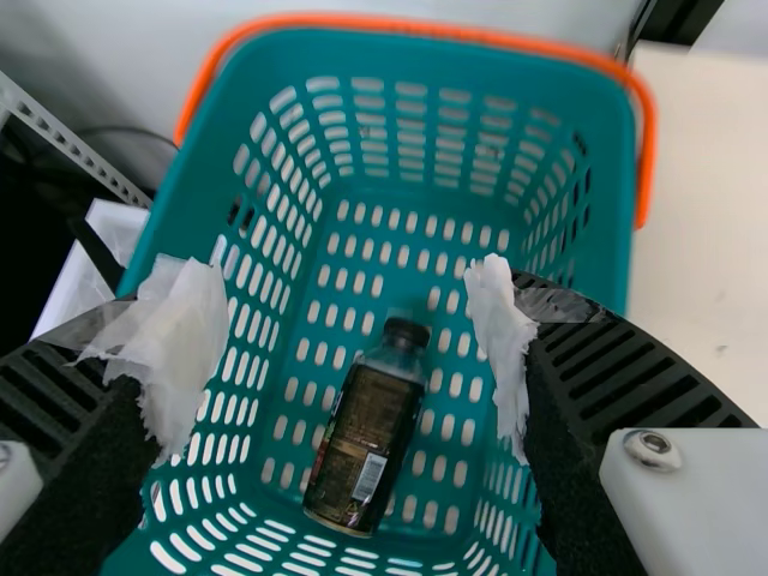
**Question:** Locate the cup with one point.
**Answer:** No cup in view, so I can't say.

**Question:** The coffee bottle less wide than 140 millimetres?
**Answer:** yep

